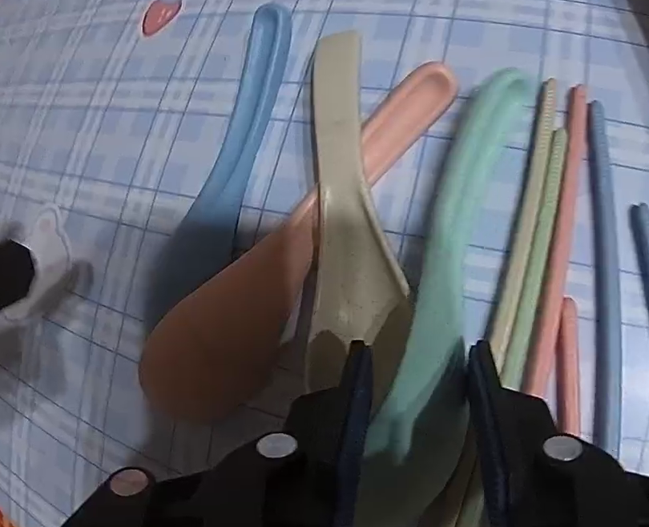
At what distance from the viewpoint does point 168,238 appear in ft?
0.607

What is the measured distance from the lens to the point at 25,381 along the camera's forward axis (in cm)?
20.3

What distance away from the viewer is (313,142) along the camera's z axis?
0.563ft

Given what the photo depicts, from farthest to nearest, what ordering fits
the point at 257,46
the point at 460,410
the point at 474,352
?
the point at 257,46, the point at 460,410, the point at 474,352

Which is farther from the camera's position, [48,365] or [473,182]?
[48,365]

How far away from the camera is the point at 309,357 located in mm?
143

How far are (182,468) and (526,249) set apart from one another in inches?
5.60

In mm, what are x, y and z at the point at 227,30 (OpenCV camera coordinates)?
(-46, -101, 198)

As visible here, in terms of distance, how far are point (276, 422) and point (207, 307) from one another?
45mm

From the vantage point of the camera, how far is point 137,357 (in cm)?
18.1

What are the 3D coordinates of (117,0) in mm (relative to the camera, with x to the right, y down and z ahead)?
(-125, -143, 234)

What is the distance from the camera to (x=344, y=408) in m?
0.092

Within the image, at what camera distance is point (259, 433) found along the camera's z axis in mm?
159

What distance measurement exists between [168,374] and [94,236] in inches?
3.29

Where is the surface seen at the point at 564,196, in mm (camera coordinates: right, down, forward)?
(73, -20, 136)

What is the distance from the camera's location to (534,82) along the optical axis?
14.9 cm

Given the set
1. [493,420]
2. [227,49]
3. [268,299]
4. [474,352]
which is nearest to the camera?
[493,420]

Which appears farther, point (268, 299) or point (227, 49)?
point (227, 49)

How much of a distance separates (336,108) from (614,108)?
3.70 inches

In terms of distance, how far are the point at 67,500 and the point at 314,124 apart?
196 millimetres

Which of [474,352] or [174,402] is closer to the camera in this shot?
[474,352]

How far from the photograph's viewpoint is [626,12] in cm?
14.1

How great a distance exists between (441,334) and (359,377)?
0.040m
